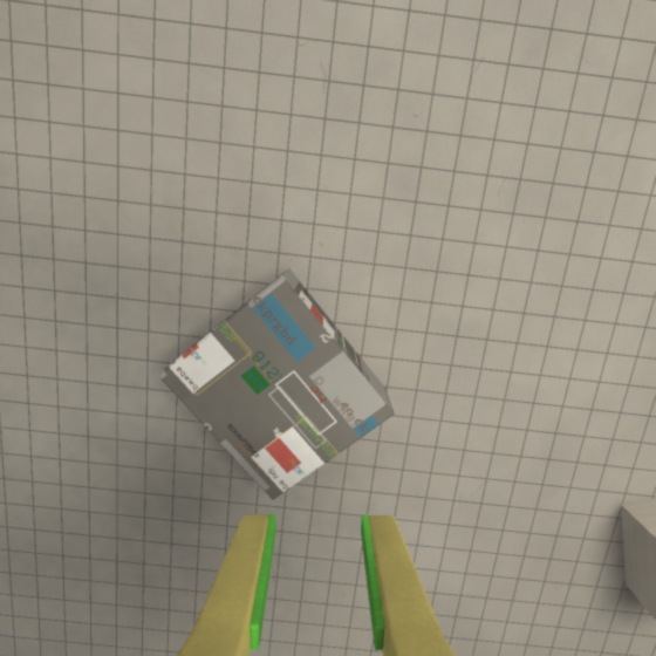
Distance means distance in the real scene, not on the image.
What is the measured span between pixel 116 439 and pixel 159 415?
26 millimetres

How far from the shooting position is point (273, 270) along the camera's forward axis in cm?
18.9

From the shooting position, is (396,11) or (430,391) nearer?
(396,11)

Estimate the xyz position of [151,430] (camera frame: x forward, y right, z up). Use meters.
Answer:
(0.207, -0.084, -0.049)

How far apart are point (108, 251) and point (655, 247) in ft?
0.775

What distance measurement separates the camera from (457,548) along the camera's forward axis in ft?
0.727

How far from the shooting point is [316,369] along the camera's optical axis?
0.168 m

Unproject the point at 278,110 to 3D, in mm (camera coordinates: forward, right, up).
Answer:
(174, -20, 88)

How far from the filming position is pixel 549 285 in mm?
190

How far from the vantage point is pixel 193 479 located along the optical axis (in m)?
0.213

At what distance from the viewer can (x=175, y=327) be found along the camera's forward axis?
0.195 metres

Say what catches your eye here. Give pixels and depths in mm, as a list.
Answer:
- box (279,385): 170 mm

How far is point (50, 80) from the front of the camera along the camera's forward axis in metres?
0.172

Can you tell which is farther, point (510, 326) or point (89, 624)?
point (89, 624)

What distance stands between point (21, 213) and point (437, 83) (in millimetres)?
181

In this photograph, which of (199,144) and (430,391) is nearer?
(199,144)

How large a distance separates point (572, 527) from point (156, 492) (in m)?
0.210

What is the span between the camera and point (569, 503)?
215 mm
